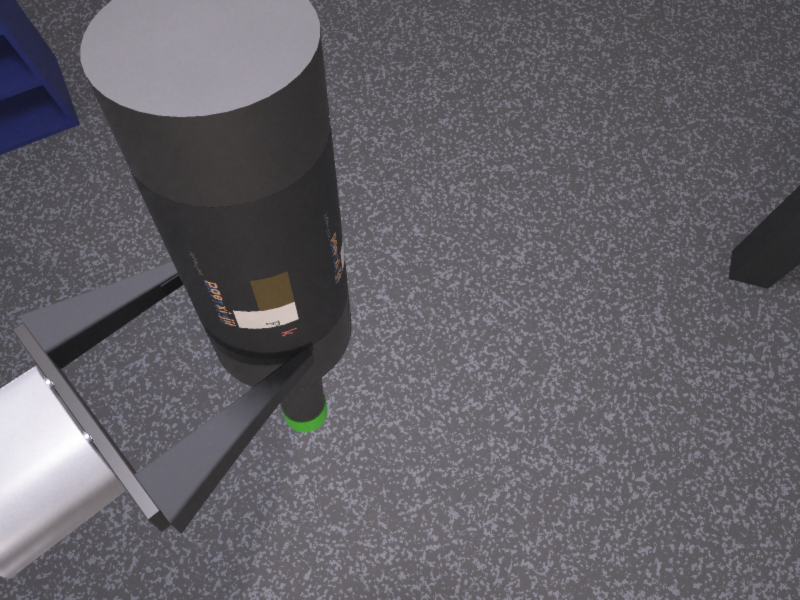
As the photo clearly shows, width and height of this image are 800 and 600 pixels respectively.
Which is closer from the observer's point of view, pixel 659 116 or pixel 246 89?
pixel 246 89

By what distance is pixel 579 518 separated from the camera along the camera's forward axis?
122.2 cm

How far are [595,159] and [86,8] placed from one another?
1279 millimetres

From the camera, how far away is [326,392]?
1.313 m

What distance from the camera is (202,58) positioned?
212 millimetres

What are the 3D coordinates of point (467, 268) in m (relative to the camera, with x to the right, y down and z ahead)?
(0.139, -0.065, 1.401)

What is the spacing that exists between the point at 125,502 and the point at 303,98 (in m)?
1.214

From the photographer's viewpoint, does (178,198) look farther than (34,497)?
No

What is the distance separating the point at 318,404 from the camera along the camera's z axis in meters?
0.441

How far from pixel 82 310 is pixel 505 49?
1461mm

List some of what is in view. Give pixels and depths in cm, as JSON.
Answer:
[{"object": "bottle", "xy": [235, 173], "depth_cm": 22.0}]

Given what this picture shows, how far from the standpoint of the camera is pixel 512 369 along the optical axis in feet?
4.340

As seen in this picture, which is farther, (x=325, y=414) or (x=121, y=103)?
(x=325, y=414)

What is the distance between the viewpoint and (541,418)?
4.224ft

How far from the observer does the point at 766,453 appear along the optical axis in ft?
4.124

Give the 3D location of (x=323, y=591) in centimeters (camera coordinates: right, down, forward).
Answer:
(-13.4, 50.9, 118.6)

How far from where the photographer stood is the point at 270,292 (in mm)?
279

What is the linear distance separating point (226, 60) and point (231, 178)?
36 millimetres
